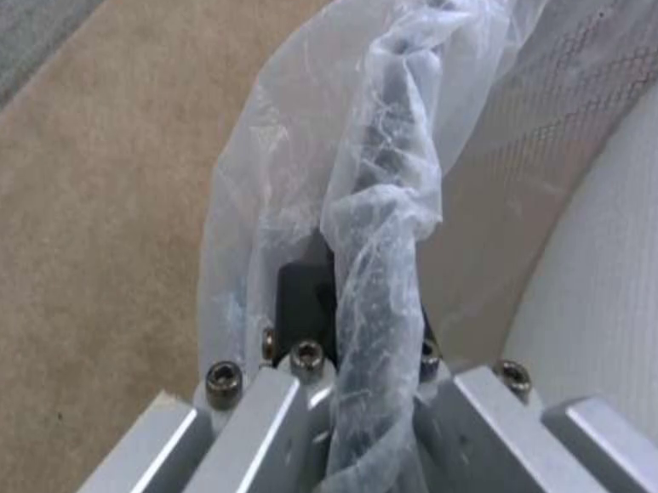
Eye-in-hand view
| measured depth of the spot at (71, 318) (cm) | 37.8 |
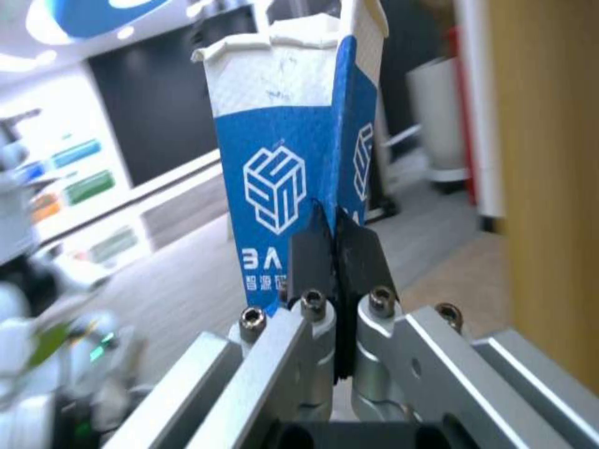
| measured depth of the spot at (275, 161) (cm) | 14.4 |
